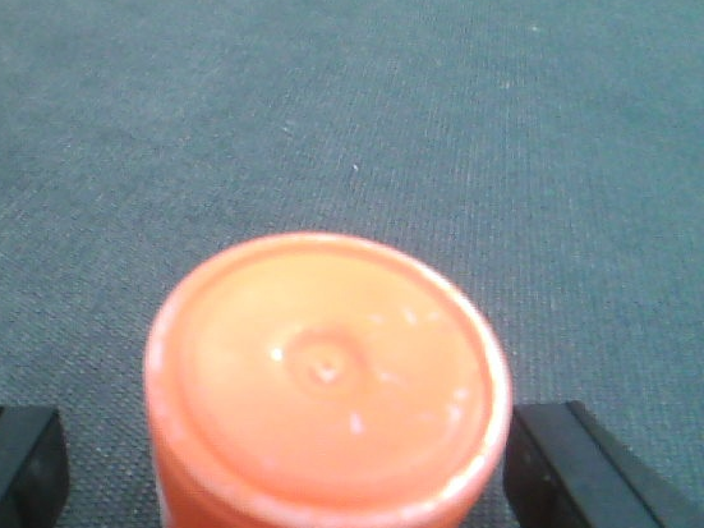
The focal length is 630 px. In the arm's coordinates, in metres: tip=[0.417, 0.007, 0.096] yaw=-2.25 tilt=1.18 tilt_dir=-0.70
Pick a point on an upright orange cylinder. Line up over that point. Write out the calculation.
Upright orange cylinder: pixel (327, 382)
Where the gripper would land: (286, 422)
Offset right in the image: about 0.002 m
Offset up in the image: about -0.020 m (measured in the arm's xy plane; from this camera angle, the point appears above the landing spot)
Image right, in the arm's axes = (cos(yaw), sin(yaw)) = (cos(-2.25), sin(-2.25)) = (-0.628, -0.778)
Image up, in the arm's axes = (-sin(yaw), cos(yaw)) = (0.778, -0.628)
Move = offset right * image right + offset up * image up = 0.002 * (-0.628, -0.778) + (-0.020) * (0.778, -0.628) = (-0.017, 0.011) m
Goal = tip + move = (0.417, 0.007) + (-0.017, 0.011) = (0.400, 0.018) m
Distance to move = sqrt((-0.017)^2 + 0.011^2) = 0.02025 m
Lined up before the move (within 0.02 m)? 0.02025 >= 0.02, so no
